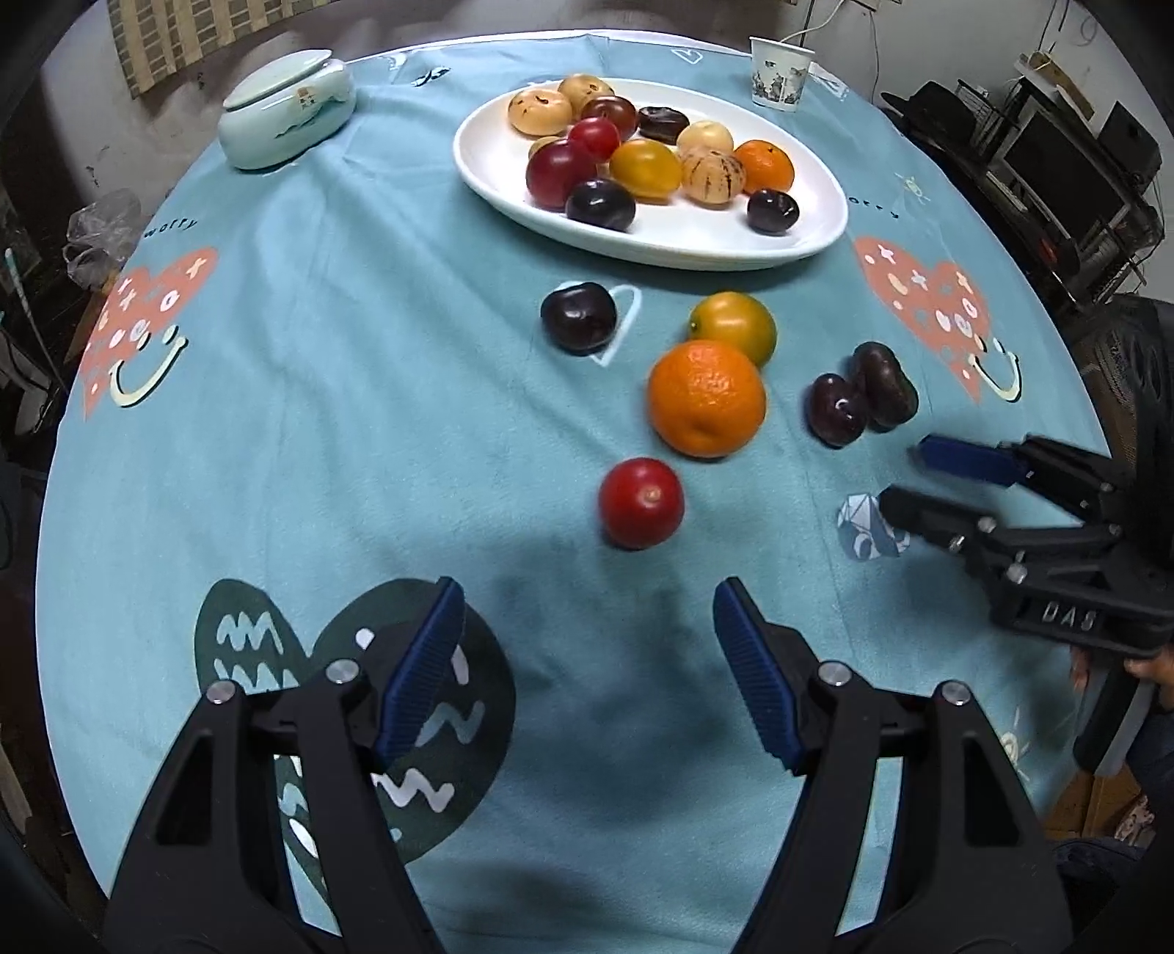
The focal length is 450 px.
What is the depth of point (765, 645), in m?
0.085
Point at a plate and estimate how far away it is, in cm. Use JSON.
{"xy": [720, 235], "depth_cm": 22.6}
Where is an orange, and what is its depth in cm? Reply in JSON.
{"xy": [706, 397], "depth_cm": 15.1}
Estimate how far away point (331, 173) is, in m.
0.237
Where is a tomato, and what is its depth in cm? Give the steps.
Location: (640, 503)
Edges: (632, 458), (649, 547)
Span in the image = sqrt((649 - 632)^2 + (547 - 458)^2) = 91 px
Actual span: about 3.1 cm
Distance from the camera = focal length * actual span / span in the image = 450 * 3.1 / 91 = 15.3 cm
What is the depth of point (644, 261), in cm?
19.5
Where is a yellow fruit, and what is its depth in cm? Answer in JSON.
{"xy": [734, 327], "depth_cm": 17.1}
